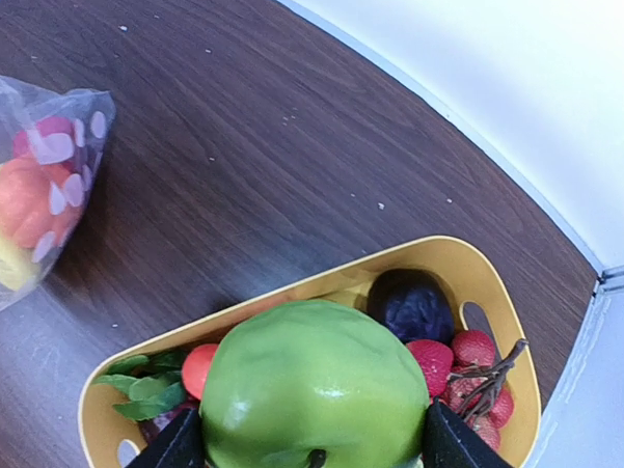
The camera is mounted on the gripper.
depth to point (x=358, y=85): 0.40 m
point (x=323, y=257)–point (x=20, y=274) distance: 0.27 m
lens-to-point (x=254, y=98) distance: 0.37 m
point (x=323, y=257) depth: 0.34 m
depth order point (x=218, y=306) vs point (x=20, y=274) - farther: point (x=218, y=306)
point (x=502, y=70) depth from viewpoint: 0.34 m
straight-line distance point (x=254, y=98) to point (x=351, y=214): 0.17 m
